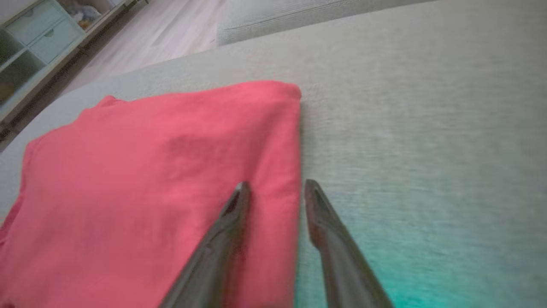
(1) What is the distance between the camera and point [227, 205], in cm?
Solution: 9.0
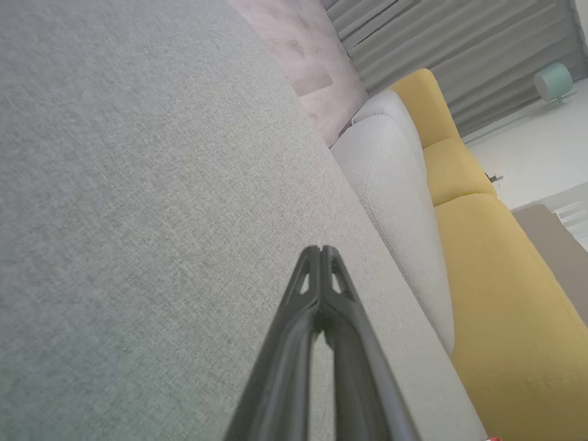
(2) What is the distance between the camera and point [276, 268], in cm?
Solution: 20.9
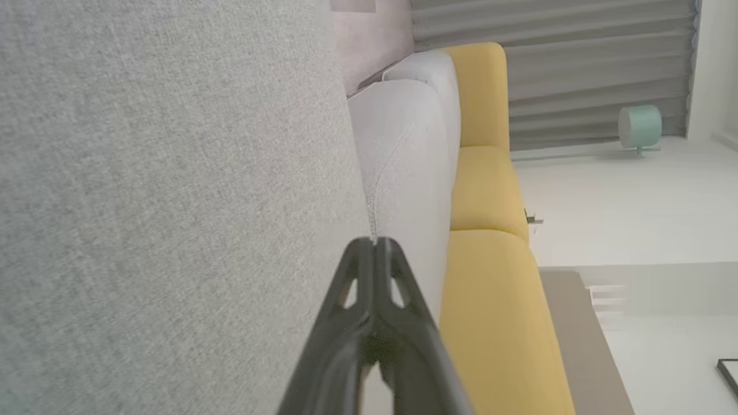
(3) What is the distance between the camera and point [34, 16], in cm?
Solution: 12.5
